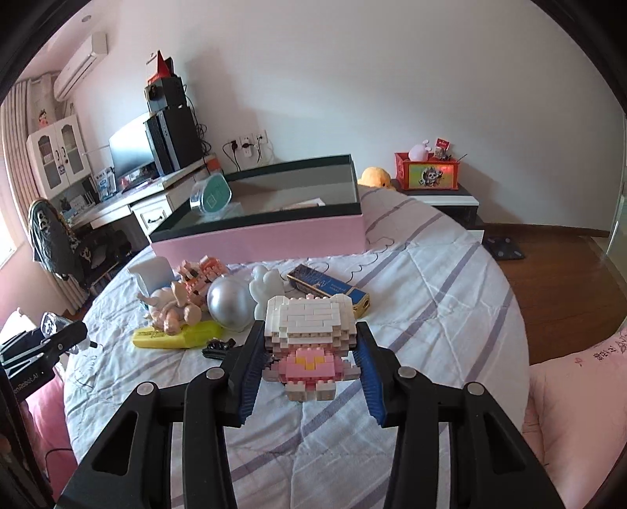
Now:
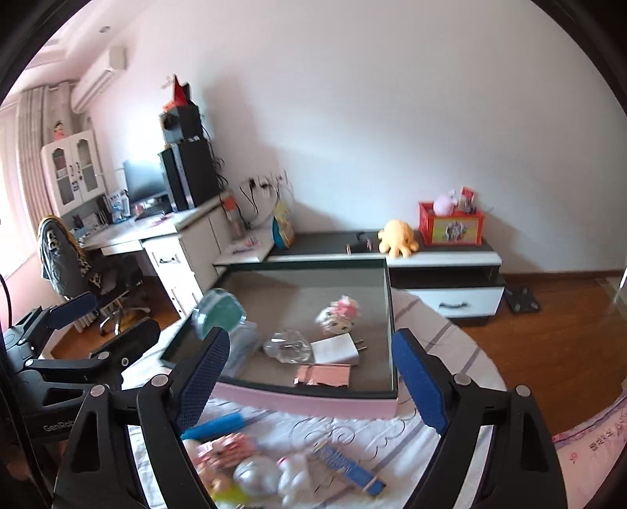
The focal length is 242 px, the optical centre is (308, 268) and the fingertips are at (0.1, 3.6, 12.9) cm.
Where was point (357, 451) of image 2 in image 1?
[332, 275]
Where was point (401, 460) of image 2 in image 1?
[379, 281]
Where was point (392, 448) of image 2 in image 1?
[367, 272]
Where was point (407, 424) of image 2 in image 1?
[380, 255]
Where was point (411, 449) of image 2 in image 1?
[387, 272]
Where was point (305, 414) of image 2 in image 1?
[280, 258]
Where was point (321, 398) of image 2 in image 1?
[292, 221]
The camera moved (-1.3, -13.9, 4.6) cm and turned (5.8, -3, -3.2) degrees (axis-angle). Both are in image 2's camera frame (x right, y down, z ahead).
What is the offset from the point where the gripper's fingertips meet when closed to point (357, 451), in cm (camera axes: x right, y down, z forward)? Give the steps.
Same point in image 1: (332, 275)
Lens distortion: too large to triangulate
Depth by eye: about 17.6 cm
Right of the camera: about 4.6 cm
Down from the camera: about 17.2 cm
From the fingertips = (right, down, depth) - fingertips = (4.6, 17.2, 17.6) - (0.1, 3.6, 12.9) = (4.5, 13.6, 4.7) cm
Is that point where the fingertips would close? no
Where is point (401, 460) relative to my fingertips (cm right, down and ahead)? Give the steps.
Same point in image 1: (379, 281)
Lens distortion: too large to triangulate
Depth by eye: about 15.6 cm
Right of the camera: about 8.5 cm
Down from the camera: about 17.6 cm
From the fingertips = (right, down, depth) - fingertips = (8.5, 17.6, 15.6) - (0.1, 3.6, 12.9) = (8.4, 14.0, 2.7) cm
Is that point where the fingertips would close? no
